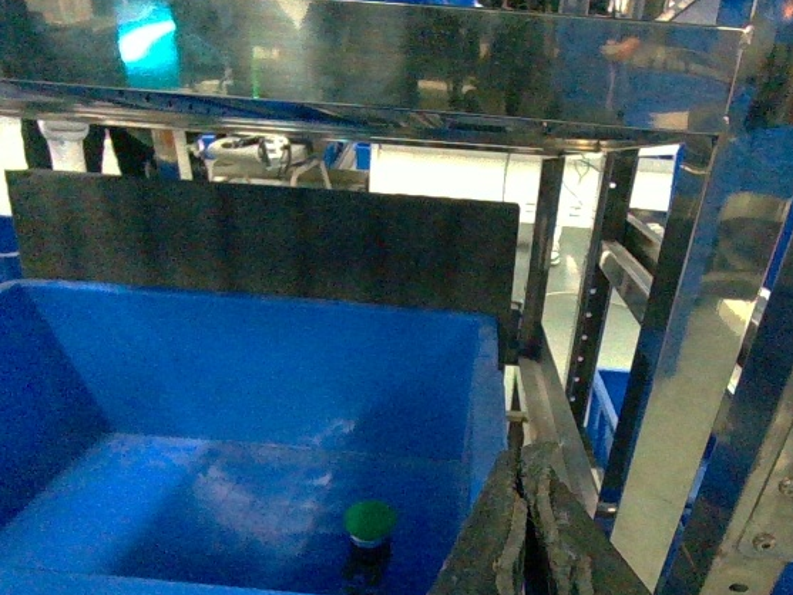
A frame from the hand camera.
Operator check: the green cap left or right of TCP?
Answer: Left.
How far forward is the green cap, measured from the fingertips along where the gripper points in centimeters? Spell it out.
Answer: Twenty-one centimetres.
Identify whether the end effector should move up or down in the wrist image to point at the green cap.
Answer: Down.
